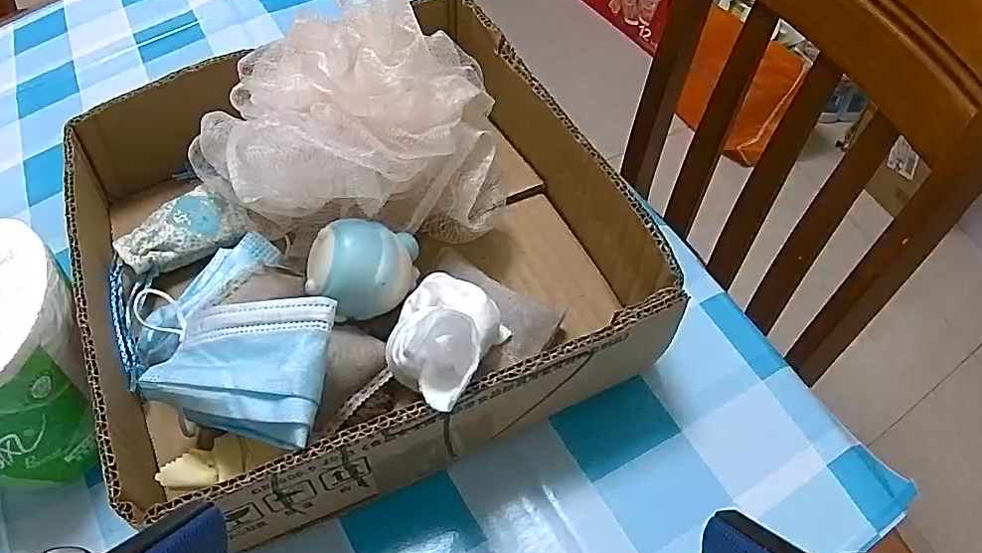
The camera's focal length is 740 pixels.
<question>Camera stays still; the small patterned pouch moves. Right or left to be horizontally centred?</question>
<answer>right</answer>
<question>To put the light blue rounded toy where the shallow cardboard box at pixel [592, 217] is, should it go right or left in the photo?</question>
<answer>right</answer>
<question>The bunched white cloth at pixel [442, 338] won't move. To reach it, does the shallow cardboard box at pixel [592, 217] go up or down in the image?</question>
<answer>down</answer>
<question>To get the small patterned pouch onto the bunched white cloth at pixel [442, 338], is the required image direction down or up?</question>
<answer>down</answer>
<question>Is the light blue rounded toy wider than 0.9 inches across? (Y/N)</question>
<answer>Y</answer>
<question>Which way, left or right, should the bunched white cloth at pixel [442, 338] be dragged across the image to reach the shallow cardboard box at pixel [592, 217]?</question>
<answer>right</answer>
